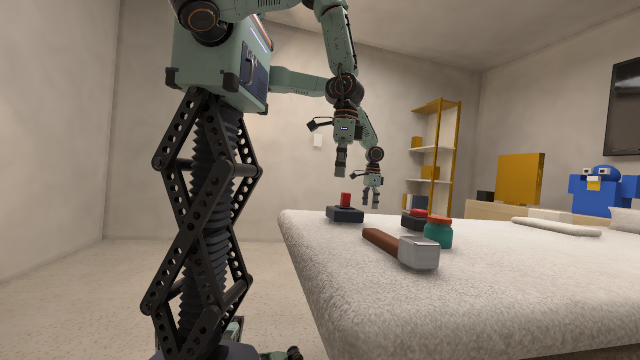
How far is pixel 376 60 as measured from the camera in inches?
143.40

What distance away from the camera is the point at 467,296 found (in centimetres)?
42.6

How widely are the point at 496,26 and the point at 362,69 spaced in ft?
5.48

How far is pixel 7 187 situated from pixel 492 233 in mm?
3081

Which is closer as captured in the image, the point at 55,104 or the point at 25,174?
the point at 25,174

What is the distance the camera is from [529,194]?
100.90 inches

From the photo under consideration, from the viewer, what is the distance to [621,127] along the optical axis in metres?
2.40

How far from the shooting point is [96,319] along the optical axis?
1453 mm

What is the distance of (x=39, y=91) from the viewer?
1.90 m

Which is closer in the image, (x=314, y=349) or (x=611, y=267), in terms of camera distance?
(x=611, y=267)

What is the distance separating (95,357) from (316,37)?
3.79 meters

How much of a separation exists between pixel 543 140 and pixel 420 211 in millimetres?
3443

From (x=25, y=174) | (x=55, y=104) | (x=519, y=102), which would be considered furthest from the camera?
(x=519, y=102)

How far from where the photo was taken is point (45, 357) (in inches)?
45.42

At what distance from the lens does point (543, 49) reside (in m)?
3.26

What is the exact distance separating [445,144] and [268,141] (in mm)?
2536

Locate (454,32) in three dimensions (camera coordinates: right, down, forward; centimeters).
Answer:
(174.5, -191.4, 312.5)

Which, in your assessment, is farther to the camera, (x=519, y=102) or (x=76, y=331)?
(x=519, y=102)

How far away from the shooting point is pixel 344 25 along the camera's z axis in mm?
608

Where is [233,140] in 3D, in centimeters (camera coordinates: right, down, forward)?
(-29.5, -13.5, 82.0)

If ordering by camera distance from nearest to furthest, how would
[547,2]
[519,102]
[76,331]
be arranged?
[76,331]
[547,2]
[519,102]

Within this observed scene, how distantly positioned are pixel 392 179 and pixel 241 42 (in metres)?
3.42

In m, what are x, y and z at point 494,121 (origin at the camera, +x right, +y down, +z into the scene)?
(2.795, -0.937, 3.857)
